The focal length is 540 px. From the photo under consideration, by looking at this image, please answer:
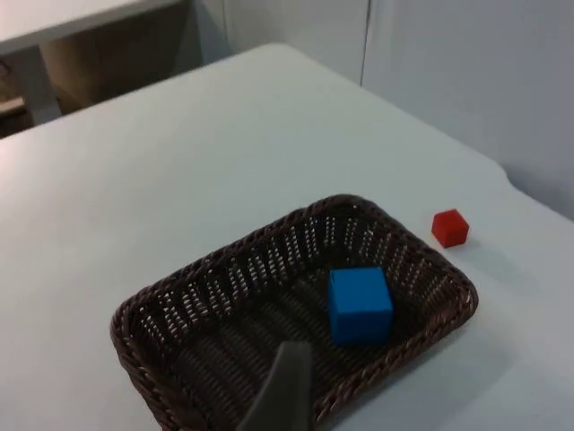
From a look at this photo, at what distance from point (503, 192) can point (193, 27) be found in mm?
810

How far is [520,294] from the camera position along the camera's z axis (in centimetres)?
57.8

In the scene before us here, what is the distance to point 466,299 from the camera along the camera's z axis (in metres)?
0.489

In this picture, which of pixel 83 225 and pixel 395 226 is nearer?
pixel 395 226

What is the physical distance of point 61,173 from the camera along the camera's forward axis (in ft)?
2.343

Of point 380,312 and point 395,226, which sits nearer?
point 380,312

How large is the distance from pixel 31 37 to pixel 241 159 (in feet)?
1.824

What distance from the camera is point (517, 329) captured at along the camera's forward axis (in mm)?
546

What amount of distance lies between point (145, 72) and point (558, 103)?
1.160 metres

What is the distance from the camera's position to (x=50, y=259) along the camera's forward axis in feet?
1.983

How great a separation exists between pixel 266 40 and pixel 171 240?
54.8cm

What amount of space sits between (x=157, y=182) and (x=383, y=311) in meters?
0.361

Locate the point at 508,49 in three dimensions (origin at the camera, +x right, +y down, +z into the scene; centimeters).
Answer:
(26.4, -21.5, 65.3)

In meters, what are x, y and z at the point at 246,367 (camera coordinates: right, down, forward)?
(-0.036, 0.125, 0.499)

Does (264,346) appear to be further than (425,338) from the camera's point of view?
Yes

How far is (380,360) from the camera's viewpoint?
1.448 ft

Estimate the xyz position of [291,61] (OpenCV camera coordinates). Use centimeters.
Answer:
(1.0, -29.3, 94.9)

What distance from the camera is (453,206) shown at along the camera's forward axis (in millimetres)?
678

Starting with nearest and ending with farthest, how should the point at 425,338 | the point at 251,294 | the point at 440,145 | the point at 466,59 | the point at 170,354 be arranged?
1. the point at 425,338
2. the point at 170,354
3. the point at 251,294
4. the point at 466,59
5. the point at 440,145

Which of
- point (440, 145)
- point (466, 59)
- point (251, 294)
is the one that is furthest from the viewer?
point (440, 145)

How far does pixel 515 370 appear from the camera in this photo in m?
0.512

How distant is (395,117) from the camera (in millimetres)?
823

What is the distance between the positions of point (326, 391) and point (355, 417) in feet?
0.108
